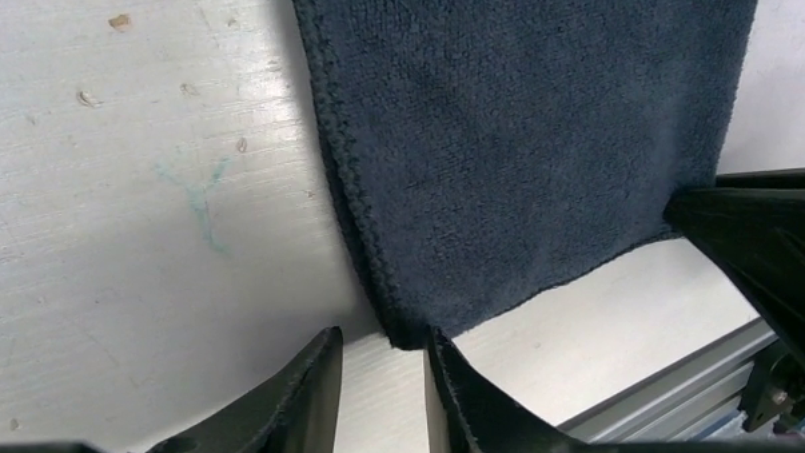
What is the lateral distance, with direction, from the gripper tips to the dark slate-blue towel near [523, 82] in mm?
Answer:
right: 38
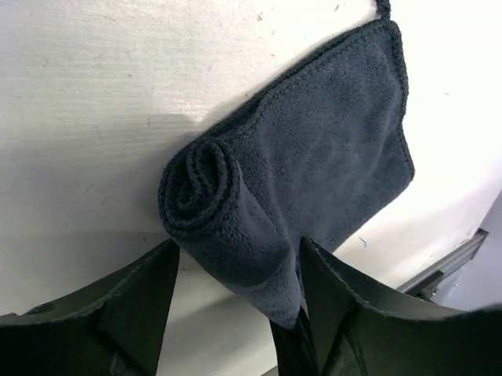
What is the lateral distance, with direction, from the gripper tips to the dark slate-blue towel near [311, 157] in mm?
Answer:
right: 38
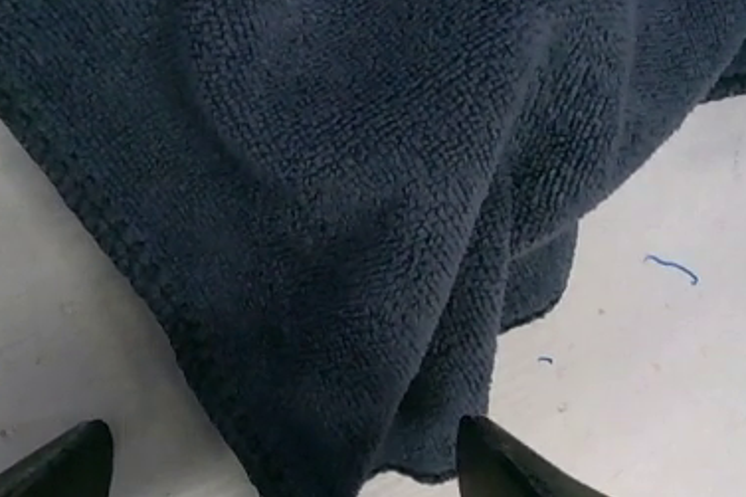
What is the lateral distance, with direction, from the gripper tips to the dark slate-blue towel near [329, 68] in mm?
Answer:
right: 9
